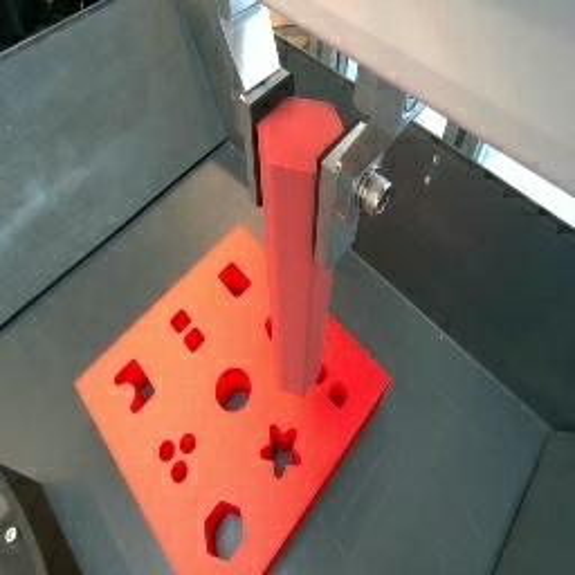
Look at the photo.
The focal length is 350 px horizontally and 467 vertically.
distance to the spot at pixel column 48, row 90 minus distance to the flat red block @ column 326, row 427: 4.1 inches
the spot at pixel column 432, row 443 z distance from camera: 14.7 inches
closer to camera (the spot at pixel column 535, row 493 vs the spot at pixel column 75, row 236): the spot at pixel column 535, row 493
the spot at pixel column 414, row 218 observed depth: 14.9 inches
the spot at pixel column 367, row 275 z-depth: 18.4 inches
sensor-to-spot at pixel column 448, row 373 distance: 16.0 inches
